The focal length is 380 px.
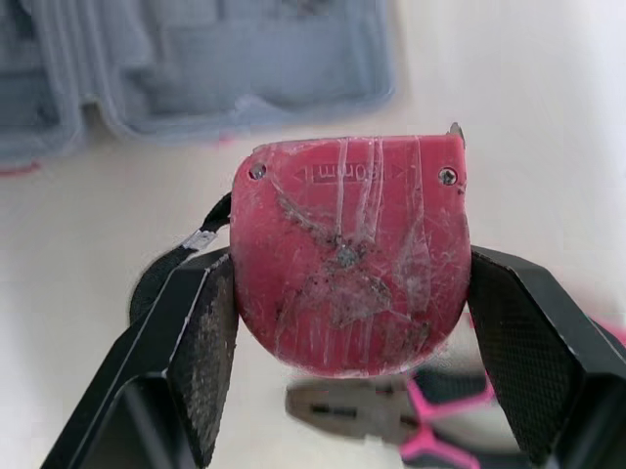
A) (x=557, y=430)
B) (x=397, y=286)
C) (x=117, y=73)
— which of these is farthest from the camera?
(x=117, y=73)

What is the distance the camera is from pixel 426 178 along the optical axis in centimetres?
8.9

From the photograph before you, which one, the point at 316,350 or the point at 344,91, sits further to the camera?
the point at 344,91

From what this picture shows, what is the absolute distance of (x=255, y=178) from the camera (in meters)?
0.091

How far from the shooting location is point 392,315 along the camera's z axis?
0.086m

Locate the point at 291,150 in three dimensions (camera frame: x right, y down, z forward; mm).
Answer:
(-5, -20, 91)

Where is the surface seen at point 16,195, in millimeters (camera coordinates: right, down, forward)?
(-125, -17, 159)

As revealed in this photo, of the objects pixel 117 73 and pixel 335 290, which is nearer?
pixel 335 290

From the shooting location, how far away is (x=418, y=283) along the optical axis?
86 mm

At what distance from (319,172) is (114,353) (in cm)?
5.5

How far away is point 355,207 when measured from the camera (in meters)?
0.088

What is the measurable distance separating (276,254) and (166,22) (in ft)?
0.411

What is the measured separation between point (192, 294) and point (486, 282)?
63 millimetres

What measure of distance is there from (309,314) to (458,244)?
0.123 ft

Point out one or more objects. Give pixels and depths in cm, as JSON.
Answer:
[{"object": "scuffed red tape measure", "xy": [348, 254], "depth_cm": 8.7}, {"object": "pink-handled pliers", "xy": [391, 409], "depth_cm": 17.7}]

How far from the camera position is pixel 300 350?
88mm

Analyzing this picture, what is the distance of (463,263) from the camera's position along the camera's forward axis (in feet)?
0.290

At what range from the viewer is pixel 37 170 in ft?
0.522
